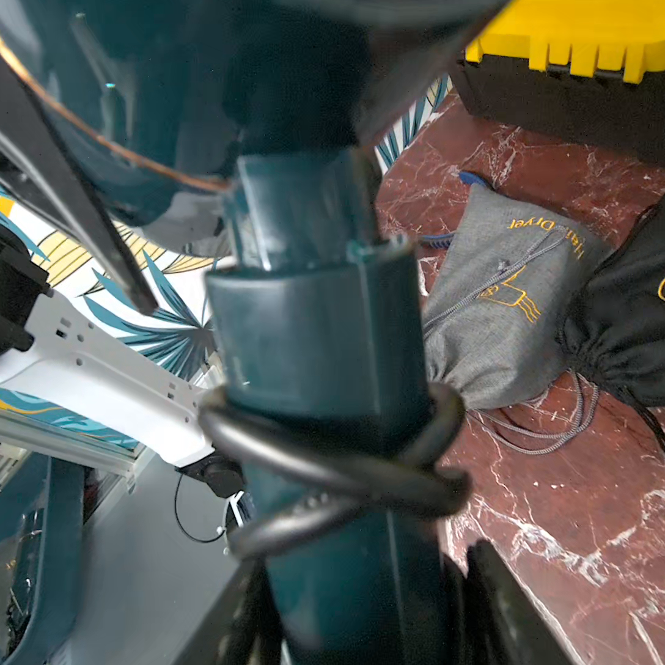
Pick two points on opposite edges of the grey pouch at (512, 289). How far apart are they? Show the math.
Physical size ≈ 19.8 cm
Endpoints: (468, 407), (543, 210)
Apparent size = √((543 - 468)² + (407 - 210)²) = 211 px
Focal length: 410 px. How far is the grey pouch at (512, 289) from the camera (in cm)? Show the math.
Distance = focal length × physical size / apparent size = 410 × 19.8 / 211 = 38.5 cm
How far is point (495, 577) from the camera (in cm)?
7.9
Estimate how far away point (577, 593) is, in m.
0.322
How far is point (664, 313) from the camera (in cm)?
30.9
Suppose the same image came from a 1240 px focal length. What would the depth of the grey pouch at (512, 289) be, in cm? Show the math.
Distance = focal length × physical size / apparent size = 1240 × 19.8 / 211 = 116.4 cm
